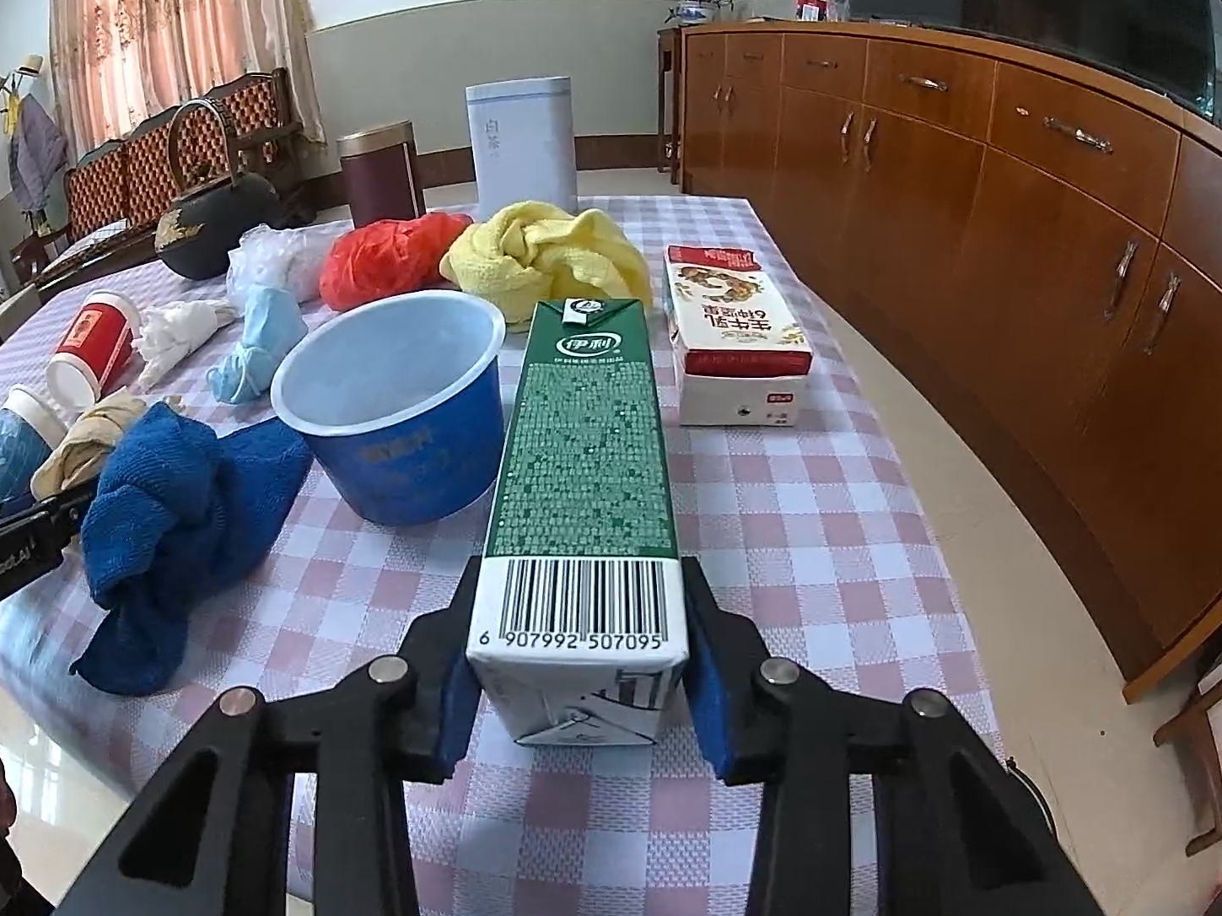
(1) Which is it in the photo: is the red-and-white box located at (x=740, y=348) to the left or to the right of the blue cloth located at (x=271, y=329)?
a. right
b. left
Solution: a
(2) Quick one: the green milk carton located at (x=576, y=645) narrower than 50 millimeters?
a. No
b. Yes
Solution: b
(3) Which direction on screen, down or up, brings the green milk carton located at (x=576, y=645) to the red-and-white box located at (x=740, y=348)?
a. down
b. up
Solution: b
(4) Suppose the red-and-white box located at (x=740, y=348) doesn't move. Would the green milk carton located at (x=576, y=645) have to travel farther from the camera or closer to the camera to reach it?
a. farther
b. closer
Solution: a
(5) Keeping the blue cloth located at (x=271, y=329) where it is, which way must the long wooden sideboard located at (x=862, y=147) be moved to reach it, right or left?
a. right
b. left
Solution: b
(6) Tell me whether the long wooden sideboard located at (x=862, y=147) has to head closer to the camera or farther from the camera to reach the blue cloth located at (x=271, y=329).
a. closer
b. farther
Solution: a
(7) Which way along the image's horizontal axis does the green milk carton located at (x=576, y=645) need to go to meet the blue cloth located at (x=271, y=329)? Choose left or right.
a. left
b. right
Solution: a
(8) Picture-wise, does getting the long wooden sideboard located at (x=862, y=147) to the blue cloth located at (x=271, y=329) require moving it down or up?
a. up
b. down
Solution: b
